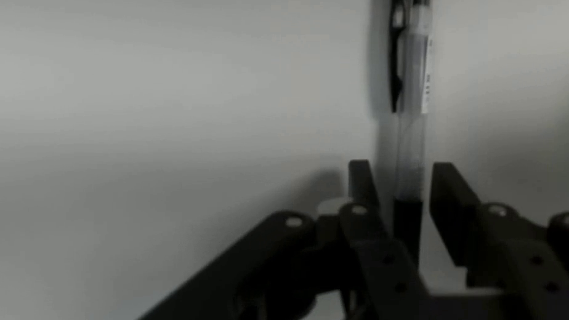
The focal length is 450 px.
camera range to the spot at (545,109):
16.8 cm
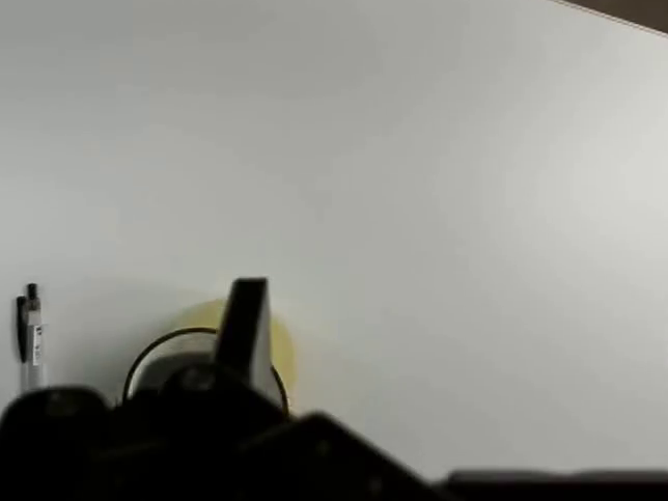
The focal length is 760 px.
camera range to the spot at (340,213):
49.7 cm
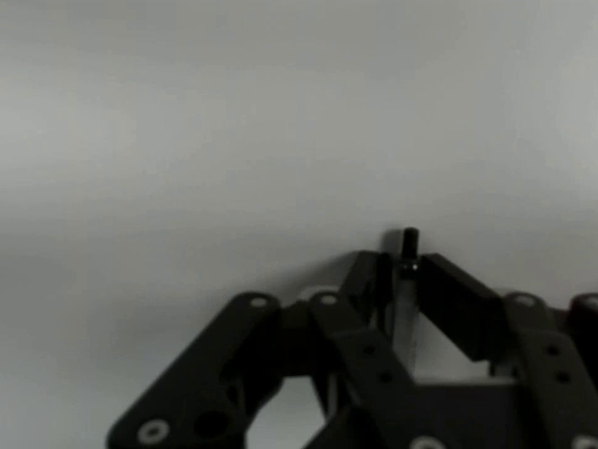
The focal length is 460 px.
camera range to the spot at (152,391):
9.2 cm
